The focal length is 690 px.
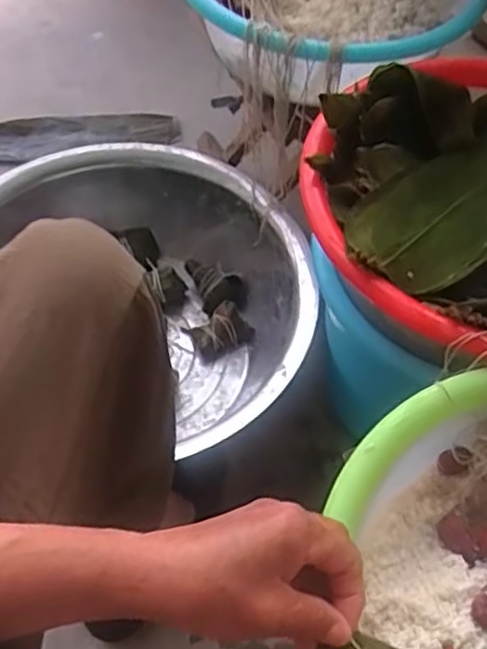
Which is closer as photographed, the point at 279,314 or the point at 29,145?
the point at 279,314

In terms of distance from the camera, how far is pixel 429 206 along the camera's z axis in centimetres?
63.6

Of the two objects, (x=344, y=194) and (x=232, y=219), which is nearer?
(x=344, y=194)

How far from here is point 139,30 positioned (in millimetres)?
1456

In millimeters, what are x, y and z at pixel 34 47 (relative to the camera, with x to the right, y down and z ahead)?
(-405, -538, 1373)

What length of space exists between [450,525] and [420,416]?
0.308 feet

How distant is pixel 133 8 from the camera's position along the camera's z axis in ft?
4.791

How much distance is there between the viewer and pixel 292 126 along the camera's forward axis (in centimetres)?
83.5

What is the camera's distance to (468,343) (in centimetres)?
51.8

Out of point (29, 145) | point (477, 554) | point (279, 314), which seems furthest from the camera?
point (29, 145)

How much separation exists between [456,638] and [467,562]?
7.5 cm

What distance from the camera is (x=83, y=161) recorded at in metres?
0.951

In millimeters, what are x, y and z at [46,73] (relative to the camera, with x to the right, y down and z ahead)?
(-386, -490, 1378)

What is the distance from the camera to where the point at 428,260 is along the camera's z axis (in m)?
0.588

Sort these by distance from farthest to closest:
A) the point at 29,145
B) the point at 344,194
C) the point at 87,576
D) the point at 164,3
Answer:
the point at 164,3, the point at 29,145, the point at 344,194, the point at 87,576

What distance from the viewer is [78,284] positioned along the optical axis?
397mm

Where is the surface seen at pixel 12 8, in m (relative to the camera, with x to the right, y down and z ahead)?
(-0.460, -0.629, 1.412)

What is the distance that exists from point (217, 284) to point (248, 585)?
67.7 cm

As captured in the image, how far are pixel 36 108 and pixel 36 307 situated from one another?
3.621 feet

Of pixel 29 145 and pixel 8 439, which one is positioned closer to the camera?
pixel 8 439

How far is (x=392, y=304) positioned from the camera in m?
0.556

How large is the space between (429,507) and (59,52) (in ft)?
3.976

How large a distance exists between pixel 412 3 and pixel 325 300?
0.401 m
